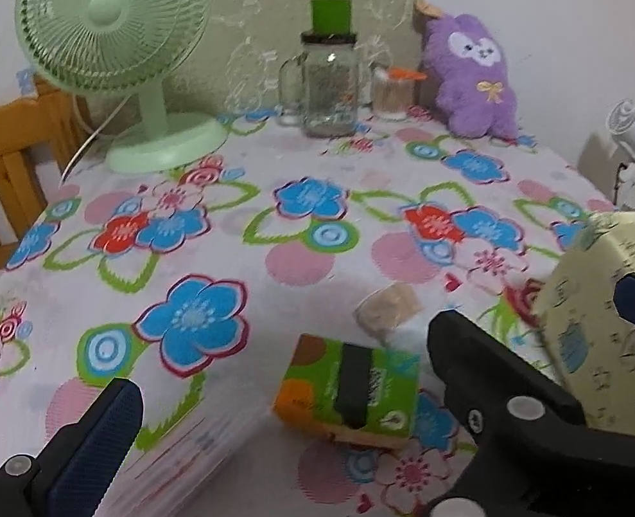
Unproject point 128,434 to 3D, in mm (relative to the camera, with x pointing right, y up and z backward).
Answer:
(-54, -51, -97)

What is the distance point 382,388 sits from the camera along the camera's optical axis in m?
0.198

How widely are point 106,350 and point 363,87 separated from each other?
21.45 inches

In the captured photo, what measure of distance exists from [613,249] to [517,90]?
615 millimetres

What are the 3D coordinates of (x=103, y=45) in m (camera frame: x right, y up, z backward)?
(-0.209, 0.213, -0.309)

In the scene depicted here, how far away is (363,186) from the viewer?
41.0cm

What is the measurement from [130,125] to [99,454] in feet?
2.019

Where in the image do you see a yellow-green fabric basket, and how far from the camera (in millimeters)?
(621, 335), 160 millimeters

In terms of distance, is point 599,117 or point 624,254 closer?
point 624,254

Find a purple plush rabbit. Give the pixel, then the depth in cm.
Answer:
(474, 78), 49.8 cm

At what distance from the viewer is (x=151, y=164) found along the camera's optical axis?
1.472 feet

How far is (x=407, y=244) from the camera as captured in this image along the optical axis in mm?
331

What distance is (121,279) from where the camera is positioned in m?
0.299

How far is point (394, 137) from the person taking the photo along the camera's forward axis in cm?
51.7

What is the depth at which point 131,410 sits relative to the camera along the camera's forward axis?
101mm

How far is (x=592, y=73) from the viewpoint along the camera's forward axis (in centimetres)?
62.7

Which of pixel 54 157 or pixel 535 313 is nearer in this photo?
pixel 535 313

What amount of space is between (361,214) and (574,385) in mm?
237

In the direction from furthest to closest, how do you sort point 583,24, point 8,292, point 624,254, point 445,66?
point 583,24
point 445,66
point 8,292
point 624,254
